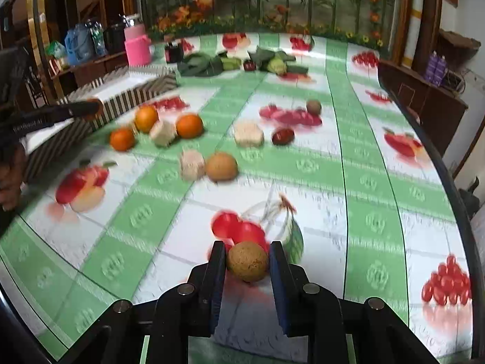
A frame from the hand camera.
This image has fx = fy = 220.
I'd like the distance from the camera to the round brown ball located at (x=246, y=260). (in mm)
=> ~113 millimeters
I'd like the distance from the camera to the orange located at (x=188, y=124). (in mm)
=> ~229 millimeters
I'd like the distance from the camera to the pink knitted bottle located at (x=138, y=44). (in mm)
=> ~489 millimeters
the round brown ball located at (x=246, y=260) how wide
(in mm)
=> ~25 millimeters
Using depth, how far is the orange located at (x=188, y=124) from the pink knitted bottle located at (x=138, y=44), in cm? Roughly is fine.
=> ~54 centimeters
